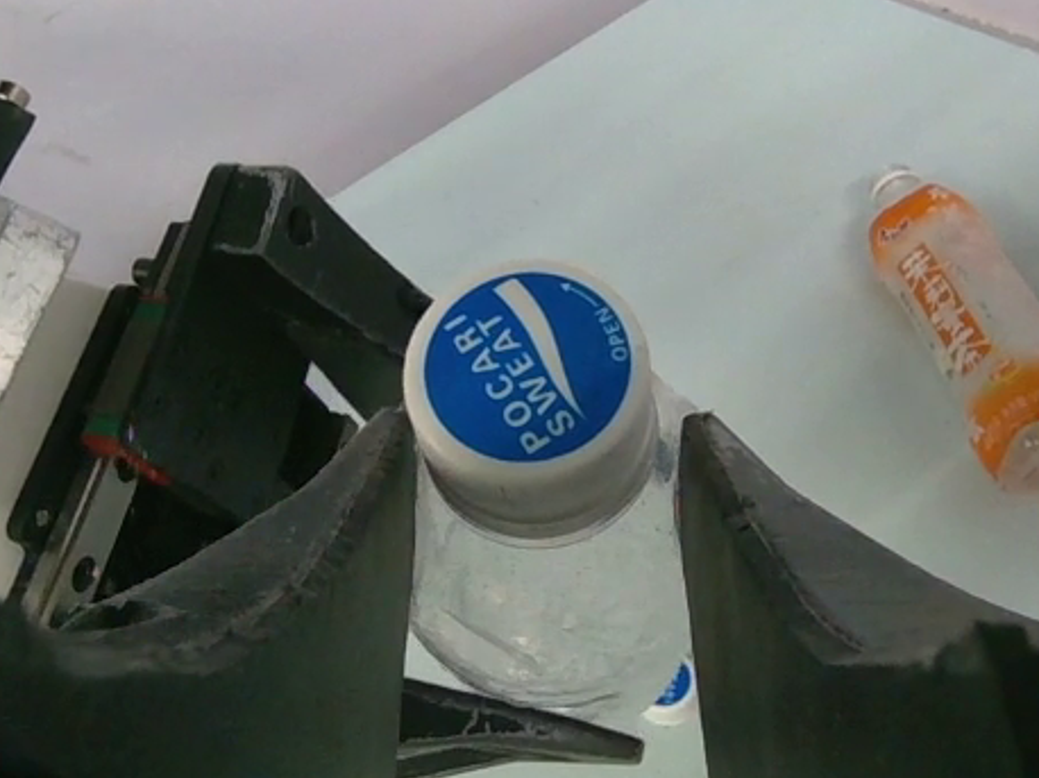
The camera's distance to the white cap near (529, 368) comes out to 10.9 centimetres.
Edge to edge, the white cap near (529, 368) spans 2.7 centimetres.
